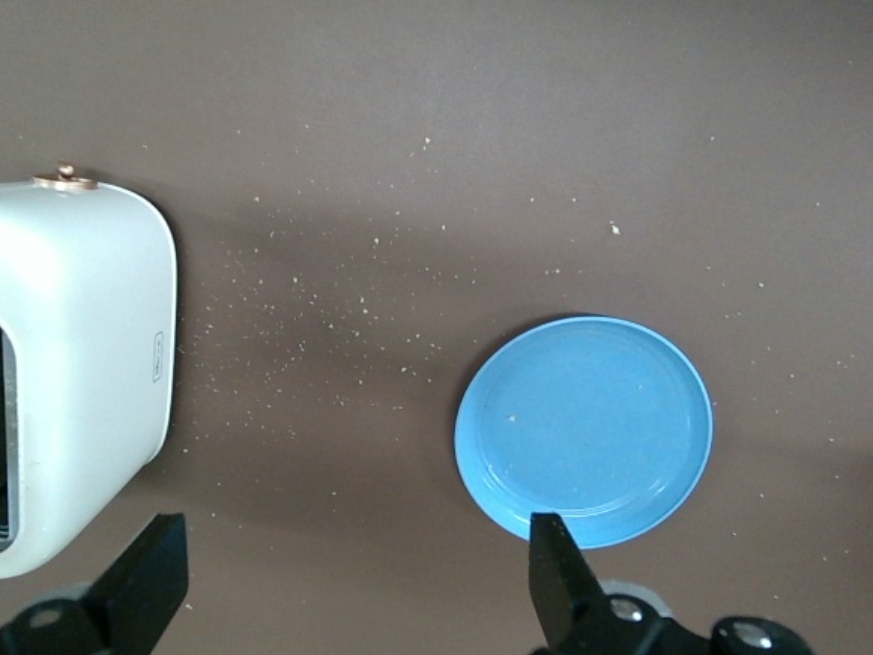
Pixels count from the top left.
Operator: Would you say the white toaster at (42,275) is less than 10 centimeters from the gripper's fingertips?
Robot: No
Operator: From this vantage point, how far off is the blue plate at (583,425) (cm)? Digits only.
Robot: 46.7
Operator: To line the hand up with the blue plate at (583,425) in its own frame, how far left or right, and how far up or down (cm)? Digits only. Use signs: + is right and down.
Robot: (15.9, 6.1)
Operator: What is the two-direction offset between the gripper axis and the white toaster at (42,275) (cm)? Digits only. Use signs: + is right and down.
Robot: (-17.0, -6.6)
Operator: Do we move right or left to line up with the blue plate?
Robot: right
